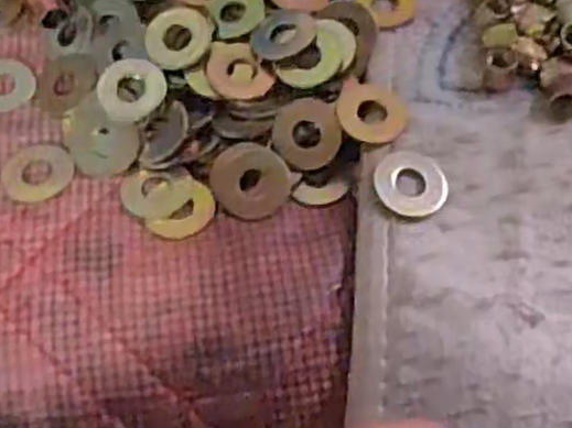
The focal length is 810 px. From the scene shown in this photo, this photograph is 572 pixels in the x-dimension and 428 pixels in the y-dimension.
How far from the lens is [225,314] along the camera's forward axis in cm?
25.6

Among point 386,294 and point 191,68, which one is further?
point 191,68

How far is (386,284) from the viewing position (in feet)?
0.832

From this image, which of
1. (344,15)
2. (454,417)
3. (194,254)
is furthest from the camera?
(344,15)

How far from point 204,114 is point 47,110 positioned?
59mm

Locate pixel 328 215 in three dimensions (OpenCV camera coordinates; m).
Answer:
(0.015, 0.000, 0.274)

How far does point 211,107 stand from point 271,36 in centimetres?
3.5

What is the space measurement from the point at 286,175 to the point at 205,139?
33 millimetres

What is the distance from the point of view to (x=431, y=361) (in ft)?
0.800

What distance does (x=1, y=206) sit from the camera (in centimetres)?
27.8

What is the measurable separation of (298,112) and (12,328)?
117 mm

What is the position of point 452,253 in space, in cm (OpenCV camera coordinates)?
(5.3, 1.2, 25.8)

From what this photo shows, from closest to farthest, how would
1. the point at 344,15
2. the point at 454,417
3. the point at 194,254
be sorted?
the point at 454,417, the point at 194,254, the point at 344,15

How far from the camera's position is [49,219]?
0.277 m

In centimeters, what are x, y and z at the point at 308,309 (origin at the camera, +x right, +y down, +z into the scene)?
(0.7, 3.0, 25.6)

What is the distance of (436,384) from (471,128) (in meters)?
0.091

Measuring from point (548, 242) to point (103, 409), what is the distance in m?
0.150

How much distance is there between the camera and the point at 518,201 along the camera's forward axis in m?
0.269

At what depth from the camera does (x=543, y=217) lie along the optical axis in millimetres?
267

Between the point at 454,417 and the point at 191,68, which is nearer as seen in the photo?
the point at 454,417

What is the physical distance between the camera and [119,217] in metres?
0.277

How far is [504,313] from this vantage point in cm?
25.0

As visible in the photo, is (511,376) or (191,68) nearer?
(511,376)
